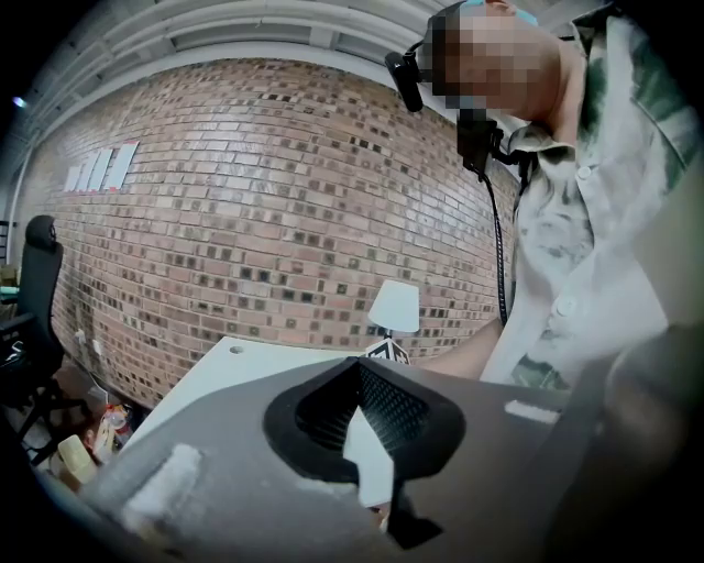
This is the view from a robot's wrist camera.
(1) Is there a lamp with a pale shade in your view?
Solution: Yes, there is.
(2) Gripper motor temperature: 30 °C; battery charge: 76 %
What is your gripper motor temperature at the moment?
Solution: 30 °C
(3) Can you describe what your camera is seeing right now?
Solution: I see a room with a brick wall, a white table with a small lamp, a black office chair on the left, and a person in a patterned shirt on the right, with part of a gripper in the foreground.
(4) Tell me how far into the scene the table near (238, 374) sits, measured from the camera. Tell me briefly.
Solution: I'd estimate 39.8 cm.
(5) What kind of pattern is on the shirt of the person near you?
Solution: The shirt has a blotchy green and grey pattern on a pale background.
